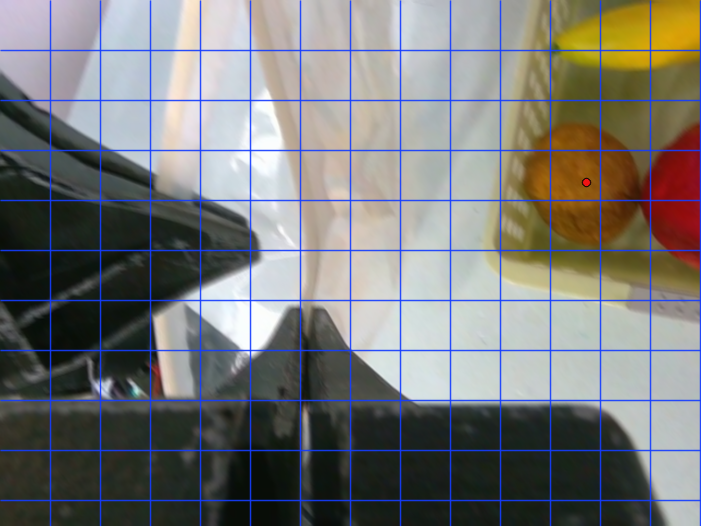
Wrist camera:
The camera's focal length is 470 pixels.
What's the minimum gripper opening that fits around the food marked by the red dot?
The food marked by the red dot: about 6.1 centimetres.
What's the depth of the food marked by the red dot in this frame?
It's 22.8 centimetres away.
